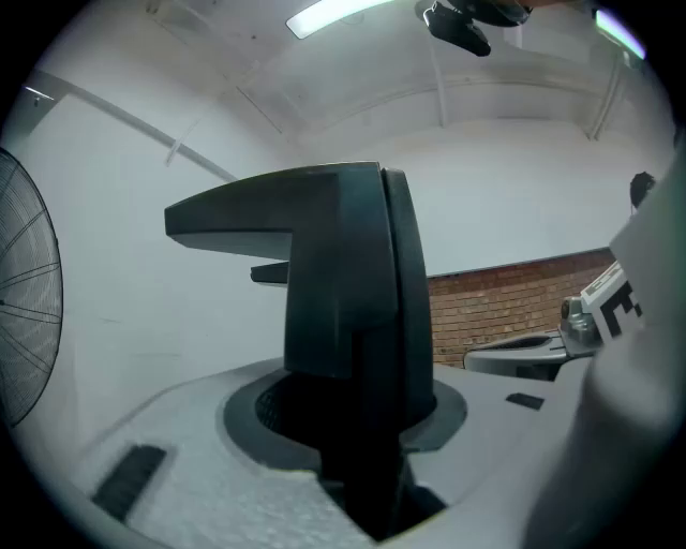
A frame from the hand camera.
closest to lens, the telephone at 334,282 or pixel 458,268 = The telephone at 334,282.
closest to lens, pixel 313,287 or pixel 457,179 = Pixel 313,287.
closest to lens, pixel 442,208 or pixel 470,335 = Pixel 470,335.
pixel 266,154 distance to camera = 129 cm.
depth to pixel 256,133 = 117 cm.
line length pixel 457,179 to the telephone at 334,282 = 175 cm.
